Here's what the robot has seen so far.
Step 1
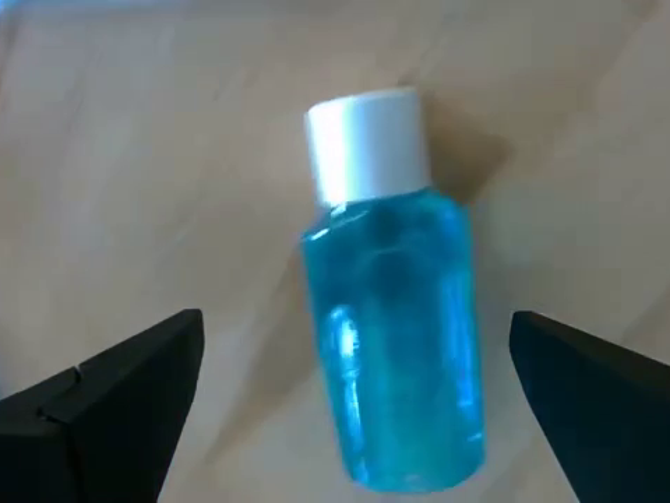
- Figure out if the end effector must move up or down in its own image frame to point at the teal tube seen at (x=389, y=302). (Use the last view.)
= up
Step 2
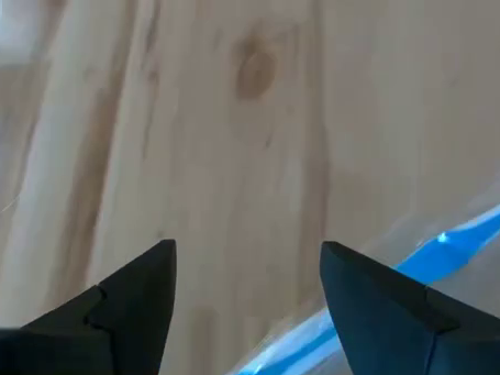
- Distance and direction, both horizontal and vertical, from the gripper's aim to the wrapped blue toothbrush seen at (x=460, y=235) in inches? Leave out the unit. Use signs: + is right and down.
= (2.8, -0.2)
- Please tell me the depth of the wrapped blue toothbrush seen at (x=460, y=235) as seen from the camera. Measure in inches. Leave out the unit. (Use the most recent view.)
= 4.6
